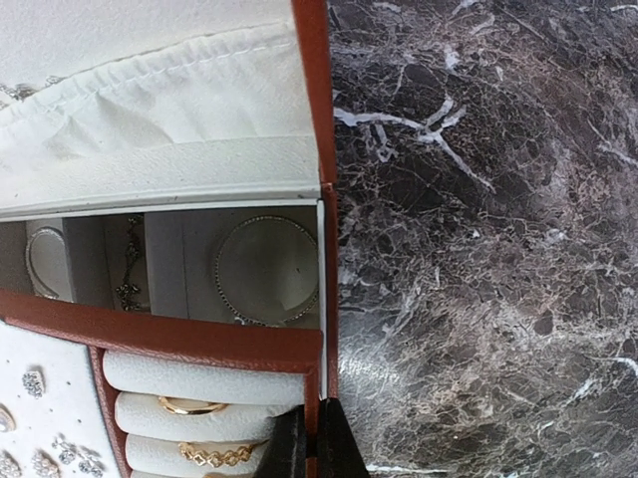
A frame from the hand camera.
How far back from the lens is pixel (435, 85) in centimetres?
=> 16
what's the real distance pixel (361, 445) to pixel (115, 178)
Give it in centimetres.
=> 21
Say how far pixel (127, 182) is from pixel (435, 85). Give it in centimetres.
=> 16
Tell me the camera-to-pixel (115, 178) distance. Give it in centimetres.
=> 12
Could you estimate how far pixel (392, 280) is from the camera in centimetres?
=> 18
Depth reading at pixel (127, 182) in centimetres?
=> 12
